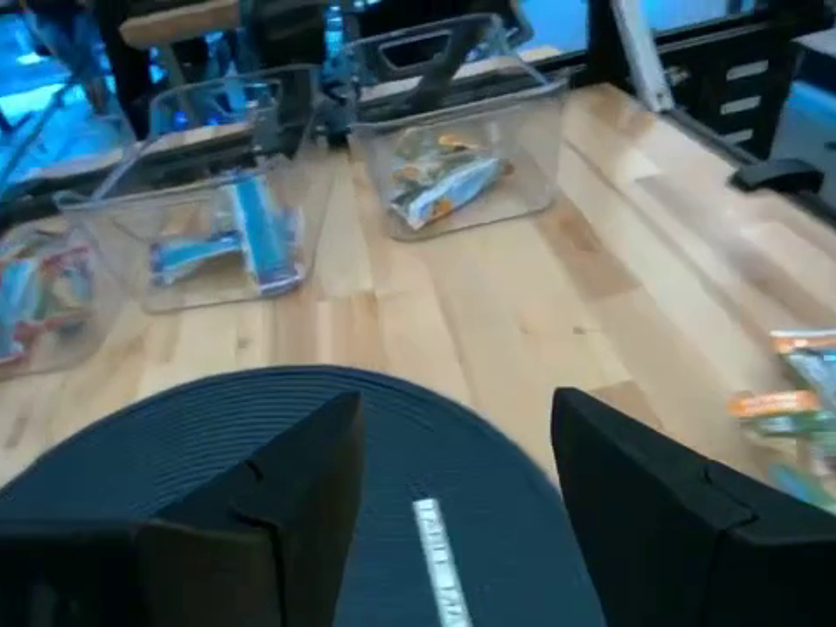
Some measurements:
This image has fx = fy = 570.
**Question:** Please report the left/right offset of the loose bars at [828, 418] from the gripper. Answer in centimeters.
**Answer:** Right by 18.1 centimeters

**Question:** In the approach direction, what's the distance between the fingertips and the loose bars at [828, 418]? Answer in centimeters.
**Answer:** 13.0 centimeters

